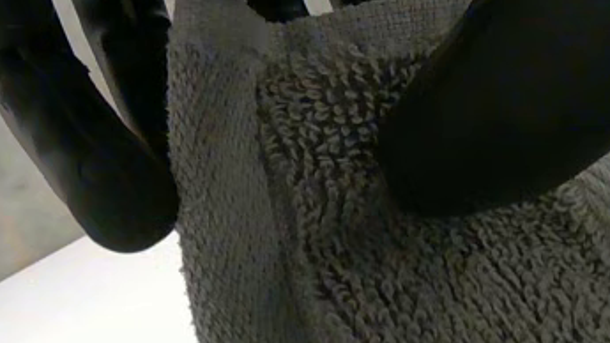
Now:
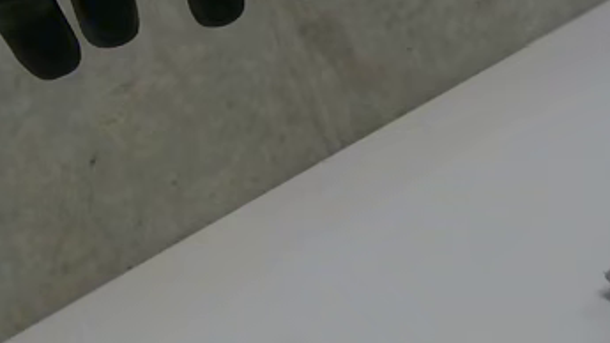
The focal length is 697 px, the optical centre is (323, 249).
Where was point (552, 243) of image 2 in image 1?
out of view
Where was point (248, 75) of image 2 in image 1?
out of view
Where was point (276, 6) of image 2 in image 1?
out of view
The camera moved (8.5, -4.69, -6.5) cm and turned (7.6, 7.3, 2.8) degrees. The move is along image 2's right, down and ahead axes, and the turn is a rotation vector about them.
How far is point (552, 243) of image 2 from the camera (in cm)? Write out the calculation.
In image 1: out of view, so can't triangulate
Estimated depth: about 35.3 cm
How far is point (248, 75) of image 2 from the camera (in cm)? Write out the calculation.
In image 1: out of view, so can't triangulate
Estimated depth: about 63.5 cm
